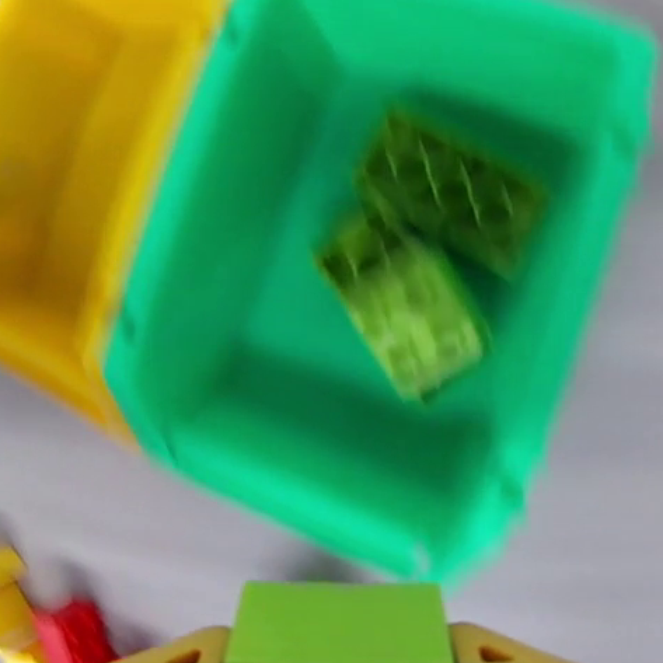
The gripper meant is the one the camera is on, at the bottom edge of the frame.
Q: Checking alignment with the green container at pixel (576, 282): does the arm go left or right?
A: Right.
Q: Given the gripper's current pointing direction, how far ahead of the fingertips is the green container at pixel (576, 282)?
A: 65 mm.
Q: how far is the green container at pixel (576, 282) off the gripper line vertically in the hand cam
A: 42 mm up.
Q: How far left or right should I steer the arm to line up with the light green lego at pixel (338, 653)?
A: 3 mm to the left.
